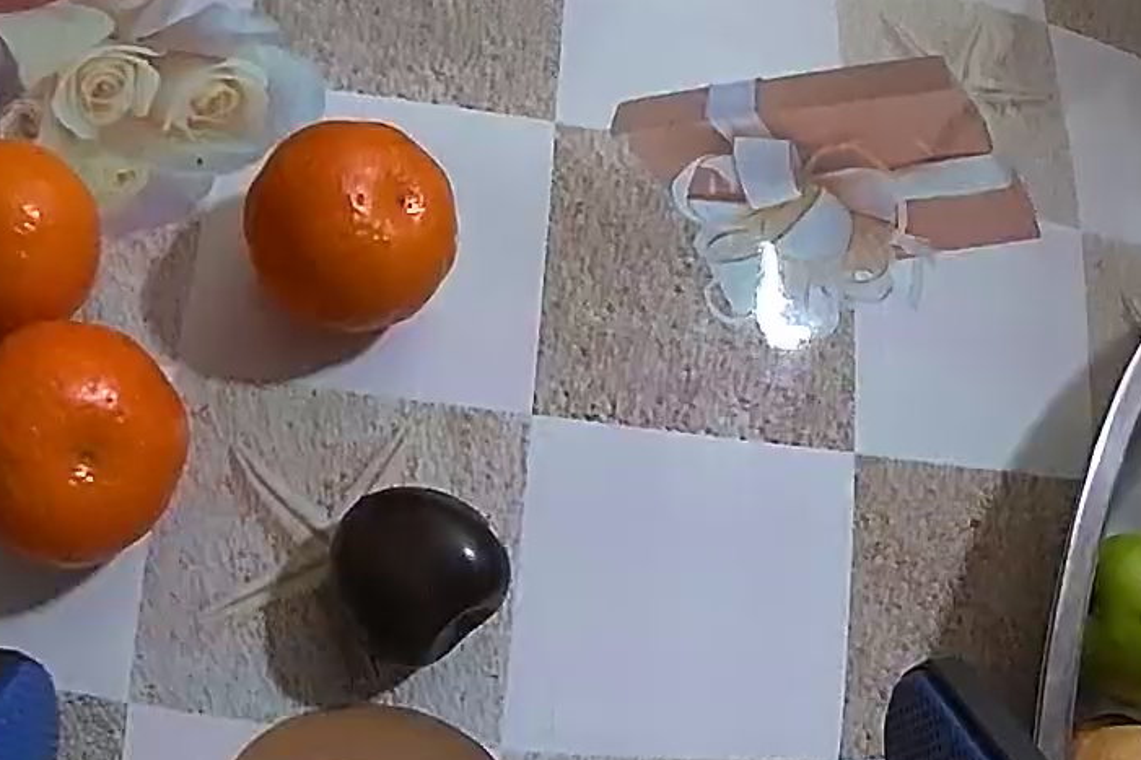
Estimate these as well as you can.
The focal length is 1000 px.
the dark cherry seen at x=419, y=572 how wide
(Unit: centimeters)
2.7 cm
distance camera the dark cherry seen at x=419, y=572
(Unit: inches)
6.0 in
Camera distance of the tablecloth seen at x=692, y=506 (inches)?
7.2 in
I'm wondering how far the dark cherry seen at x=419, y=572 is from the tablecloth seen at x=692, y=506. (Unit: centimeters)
5.9 cm
